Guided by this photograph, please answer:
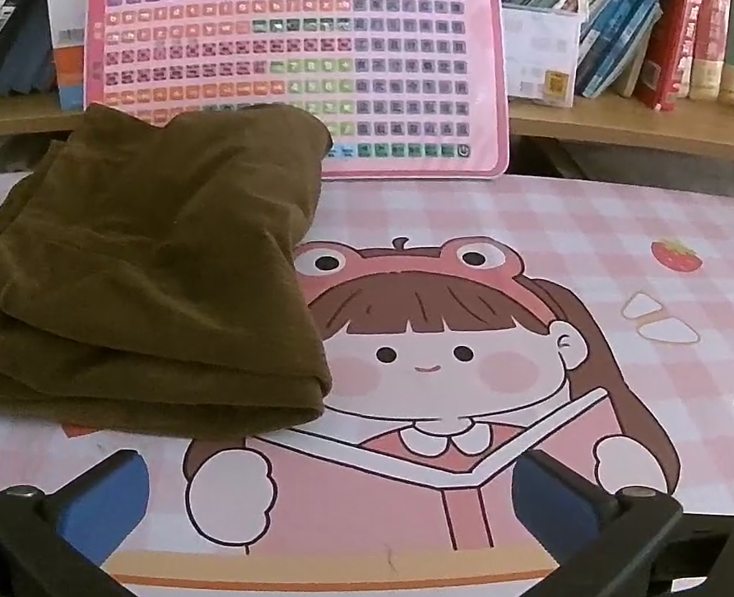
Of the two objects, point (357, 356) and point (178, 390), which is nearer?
point (178, 390)

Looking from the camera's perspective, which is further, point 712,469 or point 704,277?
point 704,277

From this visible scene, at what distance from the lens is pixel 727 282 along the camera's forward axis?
353 mm

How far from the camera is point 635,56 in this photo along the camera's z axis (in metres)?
0.503

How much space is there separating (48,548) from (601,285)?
0.330m

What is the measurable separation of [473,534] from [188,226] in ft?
0.581

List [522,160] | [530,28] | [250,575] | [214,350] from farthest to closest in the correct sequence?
1. [522,160]
2. [530,28]
3. [214,350]
4. [250,575]

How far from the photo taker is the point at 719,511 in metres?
0.213

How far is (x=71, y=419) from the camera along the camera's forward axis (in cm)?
23.8

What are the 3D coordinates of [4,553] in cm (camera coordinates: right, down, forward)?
(-4.8, 3.4, 6.7)

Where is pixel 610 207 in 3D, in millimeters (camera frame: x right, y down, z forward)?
(180, -68, 427)

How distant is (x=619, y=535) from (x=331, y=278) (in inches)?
10.62

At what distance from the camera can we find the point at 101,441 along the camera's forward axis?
0.233 metres

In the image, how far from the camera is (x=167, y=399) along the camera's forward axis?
0.228 metres

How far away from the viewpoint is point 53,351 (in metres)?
0.225

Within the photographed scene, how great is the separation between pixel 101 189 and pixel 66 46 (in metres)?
0.217

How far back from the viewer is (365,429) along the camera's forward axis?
0.817 ft

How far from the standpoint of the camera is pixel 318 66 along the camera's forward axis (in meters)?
0.418

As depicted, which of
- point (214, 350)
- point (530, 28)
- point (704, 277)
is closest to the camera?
point (214, 350)

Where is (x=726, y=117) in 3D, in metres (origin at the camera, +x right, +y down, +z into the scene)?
(0.364, -0.182, 0.525)

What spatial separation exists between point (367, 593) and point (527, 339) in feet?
0.515

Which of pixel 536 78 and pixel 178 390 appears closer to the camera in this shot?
pixel 178 390

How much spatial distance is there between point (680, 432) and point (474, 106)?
281mm
